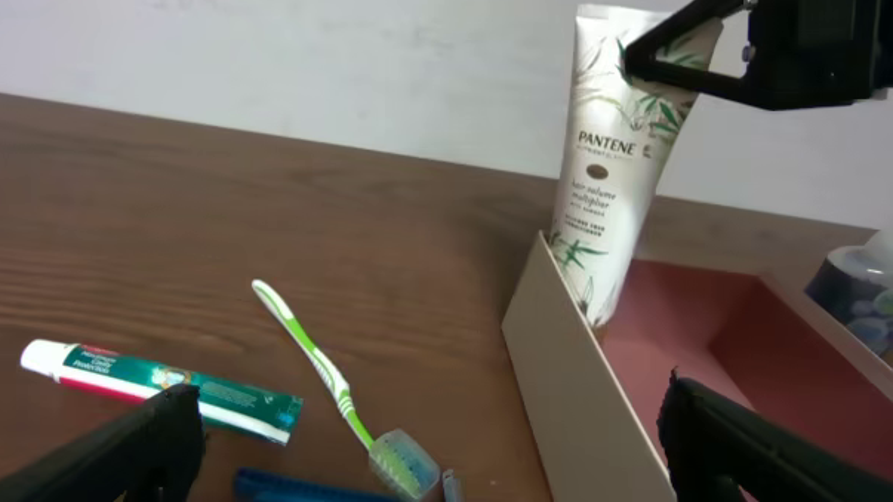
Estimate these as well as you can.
Moving leftward in the image from the tube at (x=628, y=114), is the gripper heading toward or away from the bottle at (x=852, y=285)?
A. toward
B. away from
B.

If a level laser beam moves upward across the image from its bottom, which of the tube or the bottle at (x=852, y=285) does it cross first?
A. the tube
B. the bottle
B.

After rotating the image a quarter turn to the left, would the bottle at (x=852, y=285) sit above or below the tube?
A. above
B. below
A.

In standard image coordinates, where y grows downward, which of the bottle at (x=852, y=285) or the tube has the larger y value?
A. the tube
B. the bottle
B.

